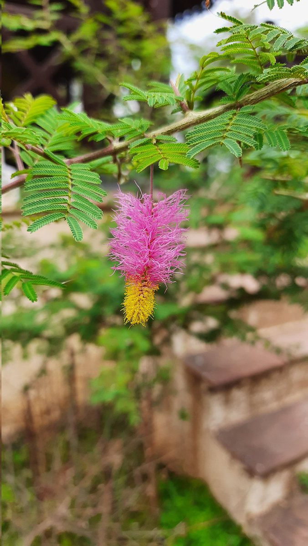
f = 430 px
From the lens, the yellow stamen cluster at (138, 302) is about 20.1 centimeters away.
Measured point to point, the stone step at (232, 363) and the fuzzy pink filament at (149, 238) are 108.0 centimeters apart.
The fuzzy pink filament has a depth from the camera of 20.6 centimeters.
